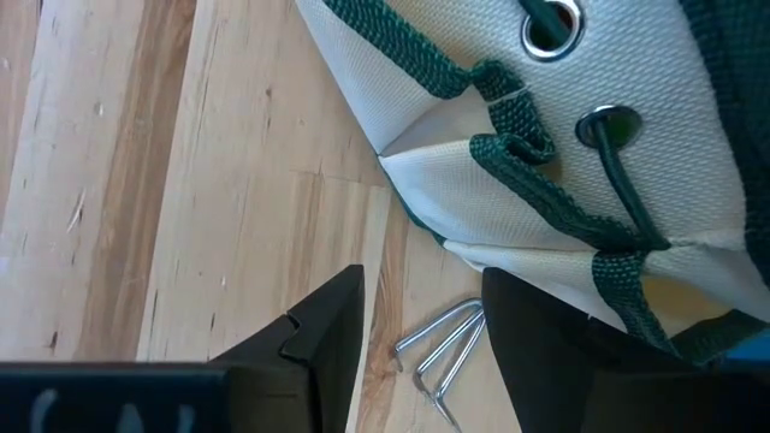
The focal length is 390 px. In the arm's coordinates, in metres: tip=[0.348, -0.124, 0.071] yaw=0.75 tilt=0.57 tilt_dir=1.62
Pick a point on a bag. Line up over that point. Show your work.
Bag: pixel (643, 136)
Where the gripper would land: (353, 274)
Offset right in the image ≈ 0.022 m
Offset up in the image ≈ 0.032 m
Image right, in the arm's axes = (cos(yaw), sin(yaw)) = (cos(0.75), sin(0.75)) = (0.732, 0.682)
Image up, in the arm's axes = (-sin(yaw), cos(yaw)) = (-0.682, 0.732)
Move = offset right × image right + offset up × image up = 0.022 × (0.732, 0.682) + 0.032 × (-0.682, 0.732) = (-0.006, 0.038) m
New position = tip + move = (0.348, -0.124) + (-0.006, 0.038) = (0.342, -0.086) m
Distance to move = √((-0.006)² + 0.038²) = 0.038 m
Already lined up (within 0.02 m)? 0.038 ≥ 0.02, so no
